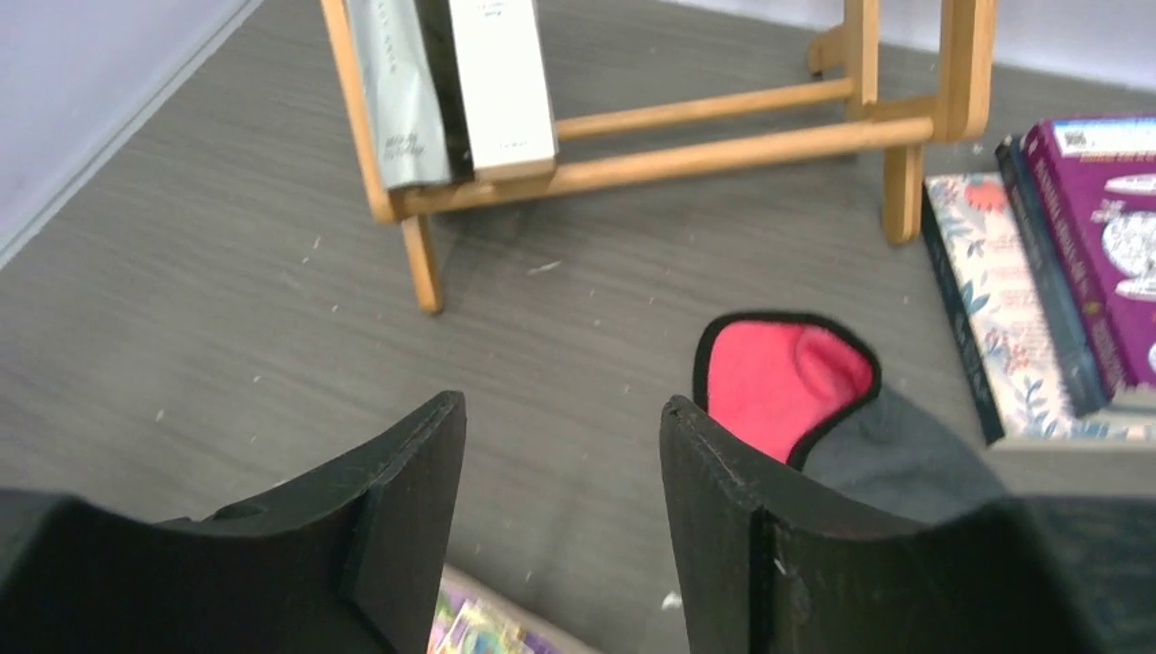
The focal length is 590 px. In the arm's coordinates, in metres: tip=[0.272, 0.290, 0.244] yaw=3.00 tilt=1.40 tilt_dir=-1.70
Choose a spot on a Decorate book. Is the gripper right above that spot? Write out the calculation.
Decorate book: pixel (974, 241)
Where the gripper would land: (599, 557)
Offset right in the image ≈ 0.262 m
Offset up in the image ≈ 0.194 m
Image right, in the arm's axes = (cos(yaw), sin(yaw)) = (cos(3.00), sin(3.00)) = (-0.990, 0.141)
Image up, in the arm's axes = (-sin(yaw), cos(yaw)) = (-0.141, -0.990)
Move = offset right × image right + offset up × image up = 0.262 × (-0.990, 0.141) + 0.194 × (-0.141, -0.990) = (-0.287, -0.155) m
Goal = tip + move = (0.272, 0.290) + (-0.287, -0.155) = (-0.015, 0.135) m
Length of the move = √((-0.287)² + (-0.155)²) = 0.326 m
Lined up (within 0.02 m)? 0.326 ≥ 0.02, so no
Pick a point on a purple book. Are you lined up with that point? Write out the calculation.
Purple book: pixel (1089, 153)
Where the gripper would land: (599, 557)
Offset right in the image ≈ 0.324 m
Offset up in the image ≈ 0.228 m
Image right, in the arm's axes = (cos(yaw), sin(yaw)) = (cos(3.00), sin(3.00)) = (-0.990, 0.141)
Image up, in the arm's axes = (-sin(yaw), cos(yaw)) = (-0.141, -0.990)
Move = offset right × image right + offset up × image up = 0.324 × (-0.990, 0.141) + 0.228 × (-0.141, -0.990) = (-0.353, -0.180) m
Goal = tip + move = (0.272, 0.290) + (-0.353, -0.180) = (-0.081, 0.110) m
Length of the move = √((-0.353)² + (-0.180)²) = 0.396 m
Lined up (within 0.02 m)? 0.396 ≥ 0.02, so no
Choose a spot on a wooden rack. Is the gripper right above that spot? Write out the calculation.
Wooden rack: pixel (893, 126)
Where the gripper would land: (599, 557)
Offset right in the image ≈ 0.192 m
Offset up in the image ≈ 0.232 m
Image right, in the arm's axes = (cos(yaw), sin(yaw)) = (cos(3.00), sin(3.00)) = (-0.990, 0.141)
Image up, in the arm's axes = (-sin(yaw), cos(yaw)) = (-0.141, -0.990)
Move = offset right × image right + offset up × image up = 0.192 × (-0.990, 0.141) + 0.232 × (-0.141, -0.990) = (-0.223, -0.203) m
Goal = tip + move = (0.272, 0.290) + (-0.223, -0.203) = (0.049, 0.087) m
Length of the move = √((-0.223)² + (-0.203)²) = 0.302 m
Lined up (within 0.02 m)? 0.302 ≥ 0.02, so no
